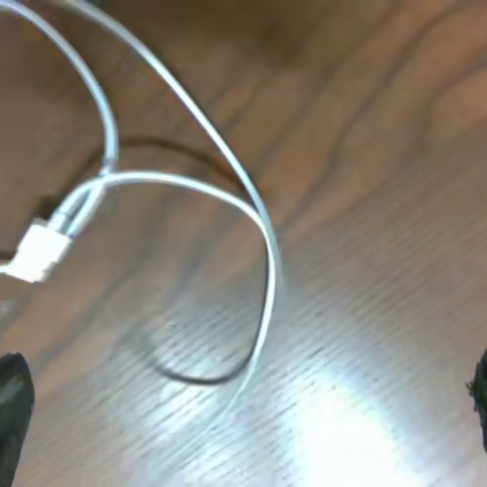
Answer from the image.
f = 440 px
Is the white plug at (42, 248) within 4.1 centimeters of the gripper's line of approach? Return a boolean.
False

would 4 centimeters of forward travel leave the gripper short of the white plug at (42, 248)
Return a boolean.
True

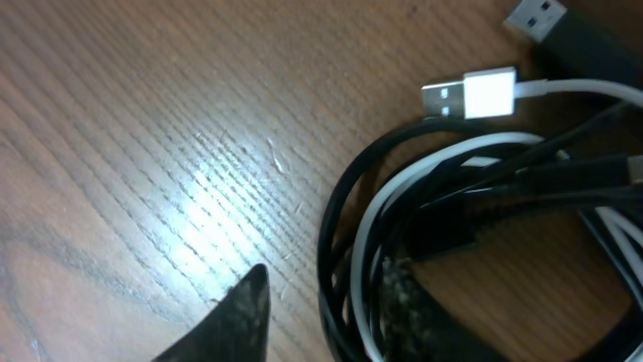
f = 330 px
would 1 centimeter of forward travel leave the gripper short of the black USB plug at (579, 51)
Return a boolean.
True

